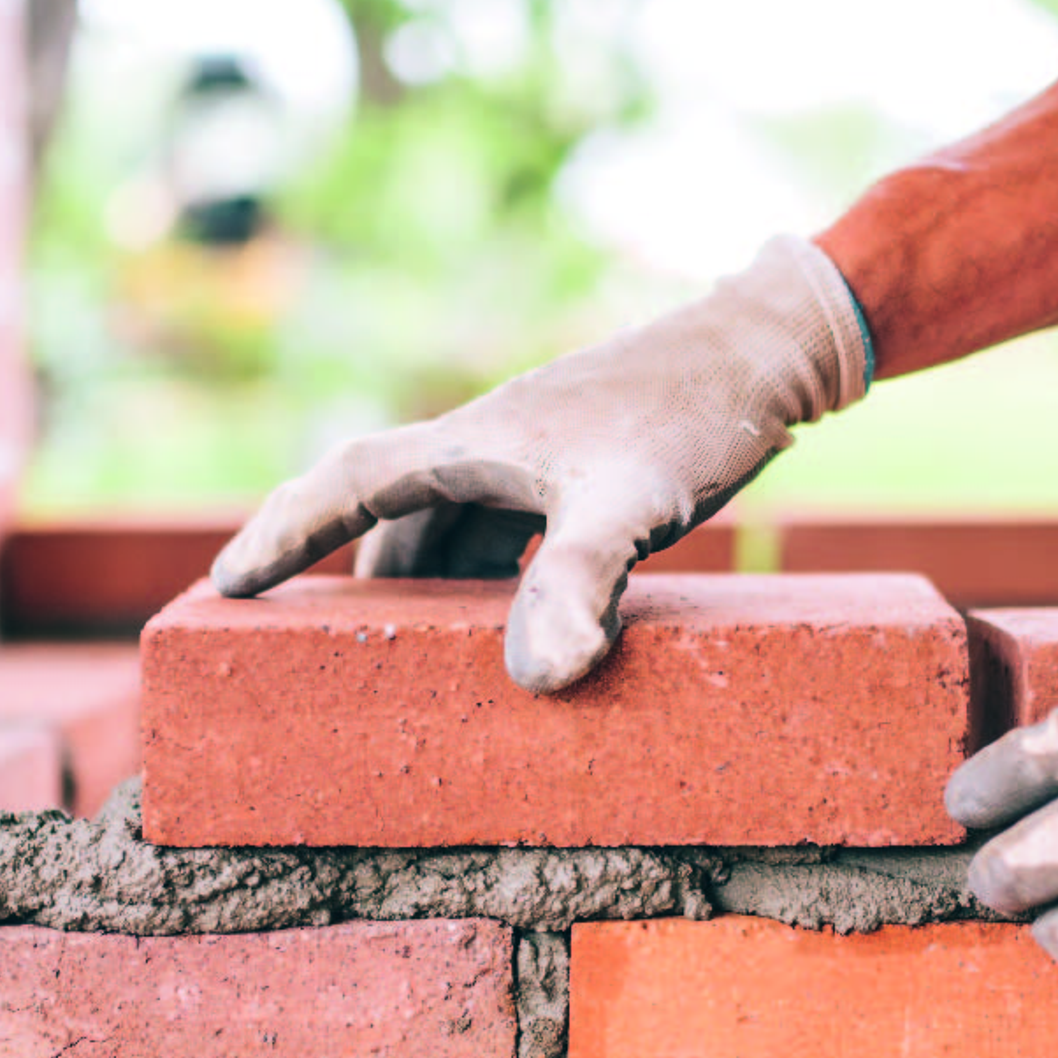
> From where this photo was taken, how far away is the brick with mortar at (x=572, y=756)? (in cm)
62.4 centimeters
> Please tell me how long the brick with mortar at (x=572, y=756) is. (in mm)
250 millimeters
